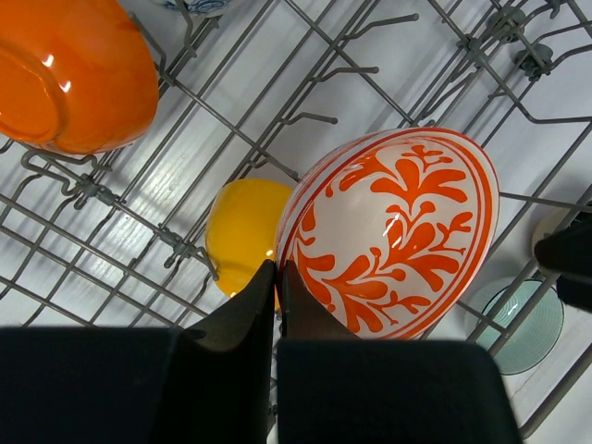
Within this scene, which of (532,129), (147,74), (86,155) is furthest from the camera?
(532,129)

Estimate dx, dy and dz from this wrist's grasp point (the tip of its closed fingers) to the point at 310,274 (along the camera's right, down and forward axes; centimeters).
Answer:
(1.4, 0.9, 4.2)

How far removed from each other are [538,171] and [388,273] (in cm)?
32.2

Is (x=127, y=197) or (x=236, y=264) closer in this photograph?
(x=236, y=264)

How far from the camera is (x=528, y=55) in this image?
1.177 ft

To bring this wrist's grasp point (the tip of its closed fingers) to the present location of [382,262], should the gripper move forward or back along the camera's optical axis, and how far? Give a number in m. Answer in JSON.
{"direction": "forward", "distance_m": 0.058}

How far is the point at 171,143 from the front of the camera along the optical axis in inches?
12.65

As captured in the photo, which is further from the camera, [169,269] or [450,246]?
[169,269]

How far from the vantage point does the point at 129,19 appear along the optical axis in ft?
0.68

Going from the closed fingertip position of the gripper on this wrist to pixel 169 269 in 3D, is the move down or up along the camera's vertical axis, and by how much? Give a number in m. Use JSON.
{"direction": "down", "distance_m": 0.025}

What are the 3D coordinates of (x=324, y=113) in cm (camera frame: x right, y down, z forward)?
(2.8, -10.6, 34.7)

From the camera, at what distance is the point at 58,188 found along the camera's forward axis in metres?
0.30

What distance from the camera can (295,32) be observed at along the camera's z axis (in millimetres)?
320

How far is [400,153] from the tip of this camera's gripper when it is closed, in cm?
8.1

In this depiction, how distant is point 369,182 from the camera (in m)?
0.19

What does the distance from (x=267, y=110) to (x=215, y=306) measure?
0.20 m

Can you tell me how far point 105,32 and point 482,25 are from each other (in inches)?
13.15

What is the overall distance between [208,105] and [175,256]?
5.15 inches

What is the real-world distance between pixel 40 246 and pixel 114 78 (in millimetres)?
191

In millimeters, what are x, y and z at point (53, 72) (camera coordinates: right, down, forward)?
(-126, -79, 187)

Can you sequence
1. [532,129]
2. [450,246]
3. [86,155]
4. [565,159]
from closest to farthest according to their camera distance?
1. [450,246]
2. [86,155]
3. [565,159]
4. [532,129]

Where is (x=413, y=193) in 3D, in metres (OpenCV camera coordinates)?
(0.063, -0.016, 0.193)

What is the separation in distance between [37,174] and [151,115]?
12.9 centimetres

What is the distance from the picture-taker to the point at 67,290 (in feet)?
1.08

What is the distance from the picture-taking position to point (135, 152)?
12.28 inches

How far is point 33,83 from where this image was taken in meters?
0.19

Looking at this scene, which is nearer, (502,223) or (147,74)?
(147,74)
